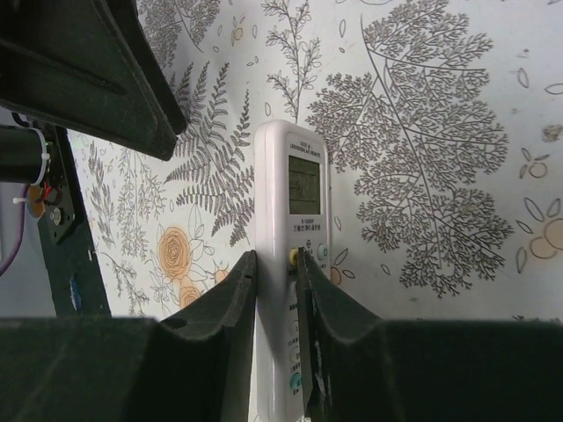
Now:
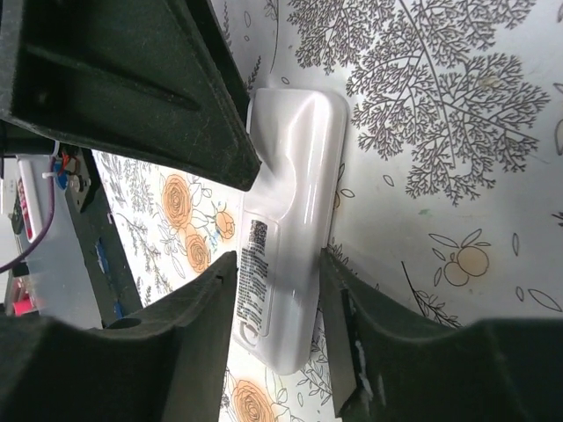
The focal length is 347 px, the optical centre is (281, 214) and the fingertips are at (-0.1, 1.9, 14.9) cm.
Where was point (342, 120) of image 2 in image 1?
[349, 212]
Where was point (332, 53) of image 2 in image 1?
[344, 156]
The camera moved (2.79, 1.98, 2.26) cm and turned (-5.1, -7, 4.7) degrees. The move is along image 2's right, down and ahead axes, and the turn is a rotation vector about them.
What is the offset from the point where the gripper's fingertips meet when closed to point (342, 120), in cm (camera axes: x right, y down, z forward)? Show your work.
Same point in image 1: (349, 212)
Lens distortion: small
Without the rotation = (349, 212) rotated by (5.1, 7, -4.7) degrees = (393, 173)
Parallax in y = 173 - 120 = 53 px
Pixels from centre = 173 - 214 = -41 px
Depth = (focal length · move down - pixels from centre · move ahead) / parallax = (347 · 1.98 - (-41) · 2.26) / 53 = (687.06 - (-92.66)) / 53 = 779.72 / 53 = 14.7 cm
Right of the camera = (x - centre x) · depth / focal length = (342 - 281) · 14.7 / 347 = 2.6 cm
Down from the camera = (y - centre y) · depth / focal length = (120 - 214) · 14.7 / 347 = -4.0 cm
Offset = (right, down, depth) - fingertips = (2.6, -4.0, 14.7) - (-0.1, 1.9, 14.9) = (2.7, -5.9, -0.2) cm
If I closed now, would that point be between the fingertips? no
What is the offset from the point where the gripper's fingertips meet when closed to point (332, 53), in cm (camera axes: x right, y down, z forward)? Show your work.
Same point in image 1: (344, 156)
Lens distortion: small
Without the rotation = (344, 156) rotated by (5.1, 7, -4.7) degrees = (384, 114)
Parallax in y = 114 - 53 = 61 px
Pixels from centre = 114 - 214 = -100 px
Depth = (focal length · move down - pixels from centre · move ahead) / parallax = (347 · 1.98 - (-100) · 2.26) / 61 = (687.06 - (-226)) / 61 = 913.06 / 61 = 15.0 cm
Right of the camera = (x - centre x) · depth / focal length = (332 - 281) · 15.0 / 347 = 2.2 cm
Down from the camera = (y - centre y) · depth / focal length = (53 - 214) · 15.0 / 347 = -7.0 cm
Offset = (right, down, depth) - fingertips = (2.2, -7.0, 15.0) - (-0.1, 1.9, 14.9) = (2.3, -8.9, 0.1) cm
If I closed now, would that point be between the fingertips? no
